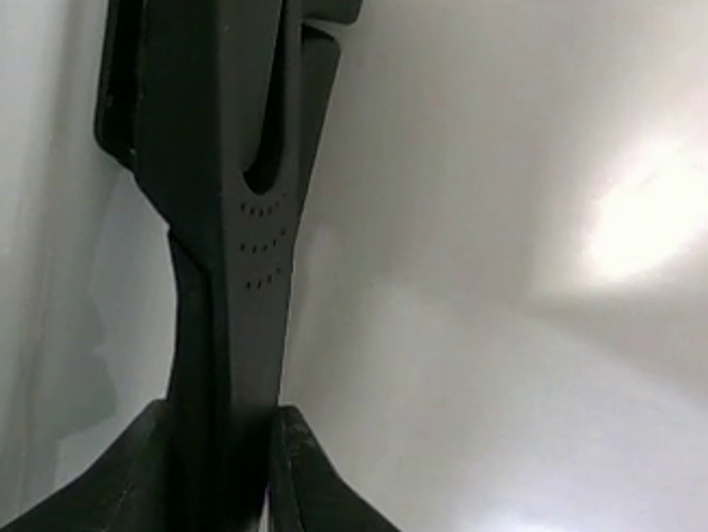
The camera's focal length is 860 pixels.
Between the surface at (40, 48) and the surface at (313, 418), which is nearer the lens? the surface at (40, 48)
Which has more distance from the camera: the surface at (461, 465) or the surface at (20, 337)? the surface at (461, 465)
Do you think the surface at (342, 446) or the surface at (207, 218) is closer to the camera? the surface at (207, 218)
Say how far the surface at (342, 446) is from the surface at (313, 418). approx. 0.9 cm
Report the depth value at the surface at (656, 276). approx. 15.7 cm
